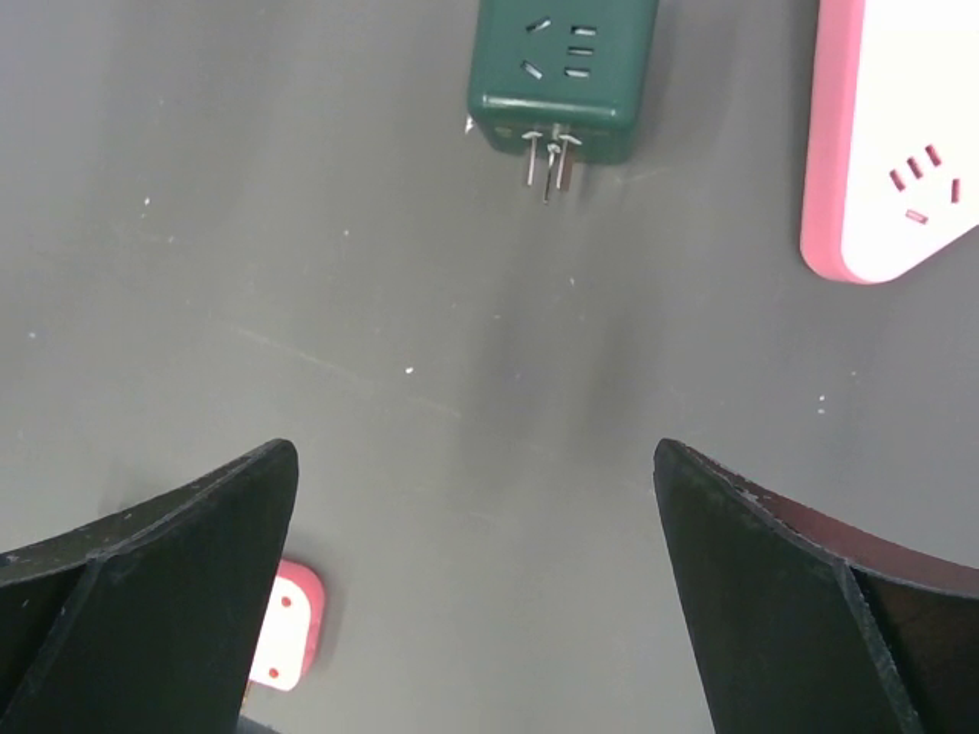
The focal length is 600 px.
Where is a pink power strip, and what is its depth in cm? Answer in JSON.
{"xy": [892, 168], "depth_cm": 19.4}
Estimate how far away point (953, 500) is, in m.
0.230
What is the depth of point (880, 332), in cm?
22.9
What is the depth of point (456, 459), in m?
0.263
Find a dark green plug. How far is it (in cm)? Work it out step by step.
Location: (559, 64)
Edge pixels: (469, 81), (640, 105)
Span in the image = sqrt((640 - 469)^2 + (105 - 81)^2) = 173 px
Actual span: about 5.6 cm
Depth = focal length * actual span / span in the image = 600 * 5.6 / 173 = 19.4 cm
